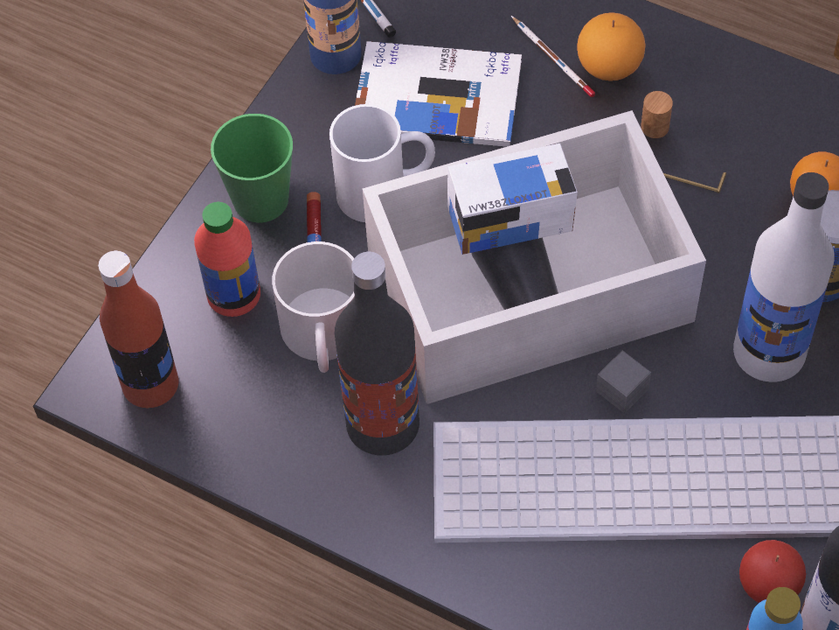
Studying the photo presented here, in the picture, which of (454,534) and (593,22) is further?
(593,22)

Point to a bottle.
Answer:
[226,262]

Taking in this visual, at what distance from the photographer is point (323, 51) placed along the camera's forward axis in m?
2.183

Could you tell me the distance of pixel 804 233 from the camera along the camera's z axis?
5.882ft

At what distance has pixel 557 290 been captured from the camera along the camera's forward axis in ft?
6.549

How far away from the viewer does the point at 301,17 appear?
3075 millimetres

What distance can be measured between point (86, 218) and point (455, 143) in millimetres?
907

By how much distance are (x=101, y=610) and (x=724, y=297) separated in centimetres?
99.7

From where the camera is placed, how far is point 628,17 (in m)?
2.170

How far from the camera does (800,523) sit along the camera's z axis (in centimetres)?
189.3

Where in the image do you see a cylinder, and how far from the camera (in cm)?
(656, 114), 211.9 cm

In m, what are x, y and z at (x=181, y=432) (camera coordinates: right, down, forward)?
(-0.246, 0.121, 1.980)

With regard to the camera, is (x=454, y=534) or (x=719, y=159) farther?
(x=719, y=159)

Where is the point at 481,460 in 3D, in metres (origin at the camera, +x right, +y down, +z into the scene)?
(0.063, 0.147, 1.938)

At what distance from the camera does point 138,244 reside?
2858mm

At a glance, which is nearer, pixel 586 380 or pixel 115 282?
pixel 115 282

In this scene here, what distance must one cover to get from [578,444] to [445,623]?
0.667 metres

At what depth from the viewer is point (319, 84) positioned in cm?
220.9

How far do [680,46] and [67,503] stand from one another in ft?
3.472
